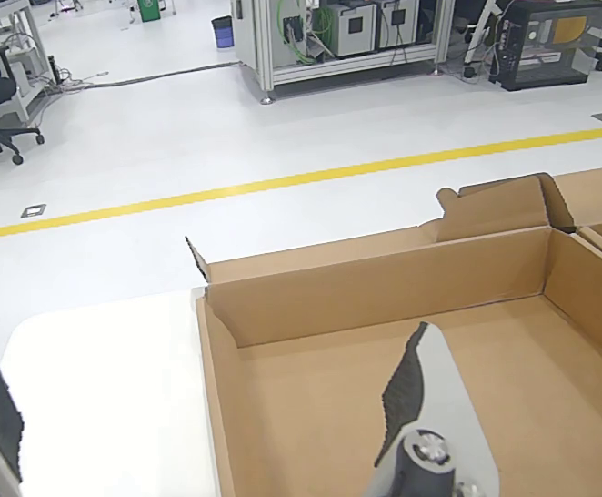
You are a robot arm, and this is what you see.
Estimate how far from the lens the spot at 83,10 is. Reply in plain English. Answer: From the viewpoint of this photo, the spot at 83,10 is 5.97 m away.
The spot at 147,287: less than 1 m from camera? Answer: No.
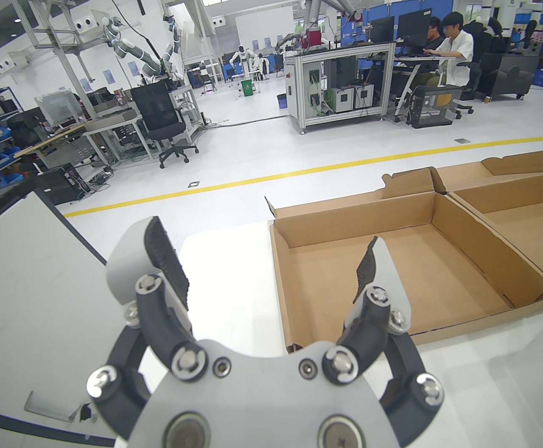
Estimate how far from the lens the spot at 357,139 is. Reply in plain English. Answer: From the viewpoint of this photo, the spot at 357,139 is 2.50 m away.
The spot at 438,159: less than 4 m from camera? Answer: Yes.
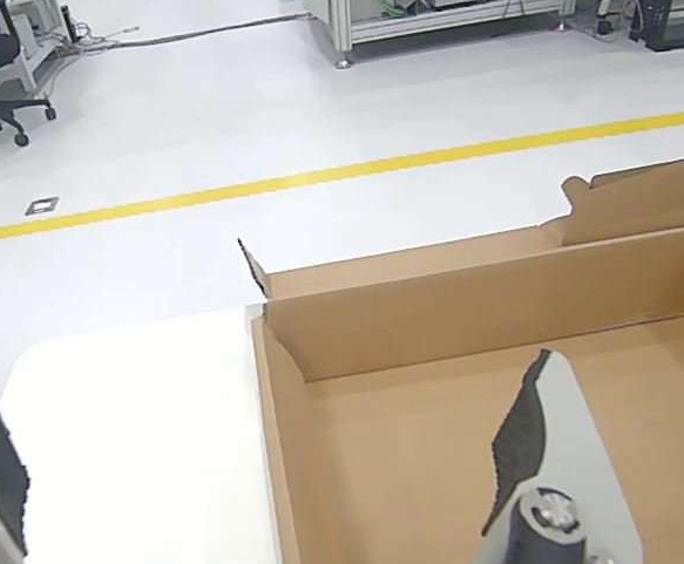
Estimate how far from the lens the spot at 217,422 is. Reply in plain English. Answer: From the viewpoint of this photo, the spot at 217,422 is 0.39 m away.
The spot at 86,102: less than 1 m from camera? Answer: No.
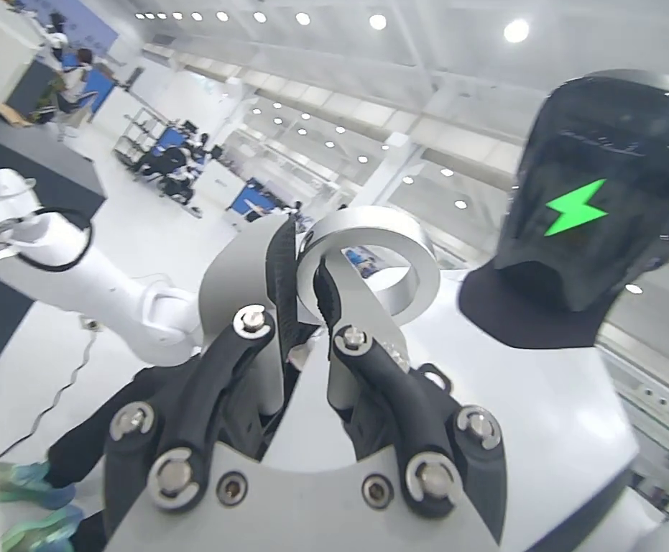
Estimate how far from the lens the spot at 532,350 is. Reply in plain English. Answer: From the viewpoint of this photo, the spot at 532,350 is 0.32 m away.
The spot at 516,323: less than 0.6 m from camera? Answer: Yes.
